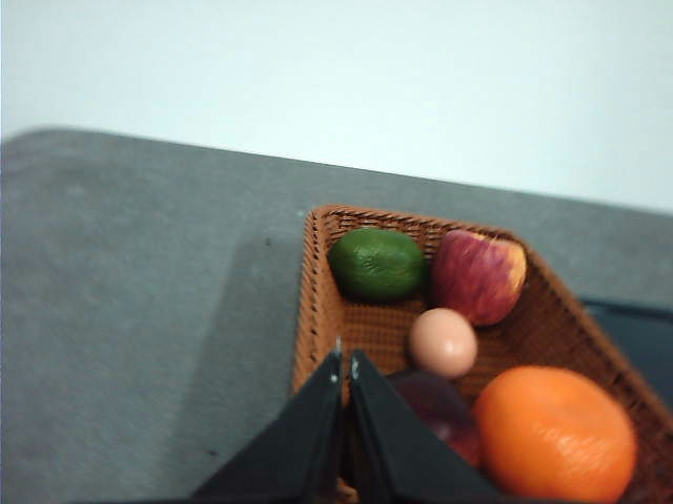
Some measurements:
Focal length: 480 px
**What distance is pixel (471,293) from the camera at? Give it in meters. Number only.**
0.35

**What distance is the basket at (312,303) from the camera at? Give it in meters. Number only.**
0.28

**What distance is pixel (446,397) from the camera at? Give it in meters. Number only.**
0.22

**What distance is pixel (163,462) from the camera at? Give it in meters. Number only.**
0.25

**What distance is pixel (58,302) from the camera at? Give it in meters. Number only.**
0.34

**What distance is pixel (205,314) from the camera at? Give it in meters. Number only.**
0.36

